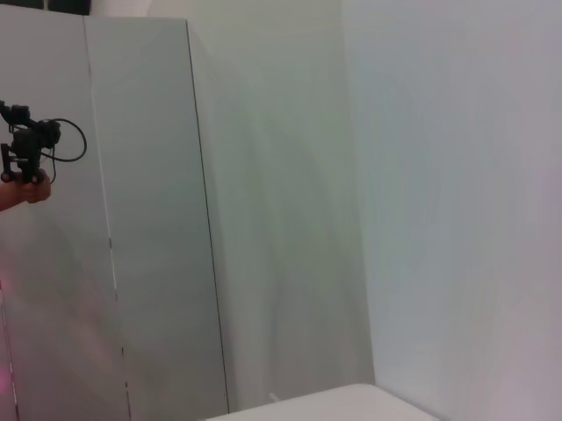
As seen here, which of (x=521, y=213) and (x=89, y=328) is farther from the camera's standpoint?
(x=89, y=328)

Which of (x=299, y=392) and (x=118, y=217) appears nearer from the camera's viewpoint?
(x=299, y=392)

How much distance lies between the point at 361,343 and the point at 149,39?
1469 mm

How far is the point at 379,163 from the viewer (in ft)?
2.559

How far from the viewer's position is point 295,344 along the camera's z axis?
1.455 metres

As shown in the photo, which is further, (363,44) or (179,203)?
(179,203)

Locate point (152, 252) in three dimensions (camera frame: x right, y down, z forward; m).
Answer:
(-0.538, 0.161, 2.130)

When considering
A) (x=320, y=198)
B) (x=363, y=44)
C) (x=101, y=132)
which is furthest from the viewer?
(x=101, y=132)

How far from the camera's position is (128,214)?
2.094 metres

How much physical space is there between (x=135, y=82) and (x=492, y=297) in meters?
1.753

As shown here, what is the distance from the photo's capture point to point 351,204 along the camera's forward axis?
1079 mm

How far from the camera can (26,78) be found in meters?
1.965

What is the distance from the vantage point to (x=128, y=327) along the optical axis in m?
2.147

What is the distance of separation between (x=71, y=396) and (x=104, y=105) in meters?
1.142

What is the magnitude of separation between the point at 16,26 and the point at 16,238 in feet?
2.550

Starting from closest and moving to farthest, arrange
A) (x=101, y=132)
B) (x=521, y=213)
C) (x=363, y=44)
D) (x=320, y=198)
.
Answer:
(x=521, y=213), (x=363, y=44), (x=320, y=198), (x=101, y=132)

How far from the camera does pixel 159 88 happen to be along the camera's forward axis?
2.059 metres

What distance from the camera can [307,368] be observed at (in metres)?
1.404

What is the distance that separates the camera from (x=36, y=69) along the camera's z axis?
1.965 metres

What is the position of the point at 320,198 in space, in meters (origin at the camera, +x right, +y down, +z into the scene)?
(0.075, -0.030, 1.197)

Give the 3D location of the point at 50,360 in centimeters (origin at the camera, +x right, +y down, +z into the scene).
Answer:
(-91.8, 58.0, 208.6)

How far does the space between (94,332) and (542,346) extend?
190.9 cm

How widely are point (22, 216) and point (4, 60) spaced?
572 mm
